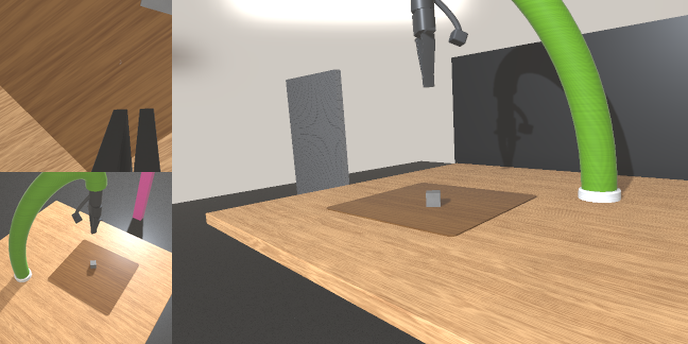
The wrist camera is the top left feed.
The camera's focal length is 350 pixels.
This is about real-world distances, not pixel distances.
A straight line from the spot at pixel x=8, y=48 to the spot at pixel x=67, y=33 would be 69 millimeters long.
From the spot at pixel x=36, y=55 to the spot at pixel x=20, y=103 it is 65 millimeters.
The z-distance from the camera to the spot at pixel x=42, y=111 is 432 millimeters.
The spot at pixel x=8, y=48 lies at roughly 403 millimeters from the camera.
Measured from the camera, the spot at pixel x=36, y=55 is 401 millimeters away.
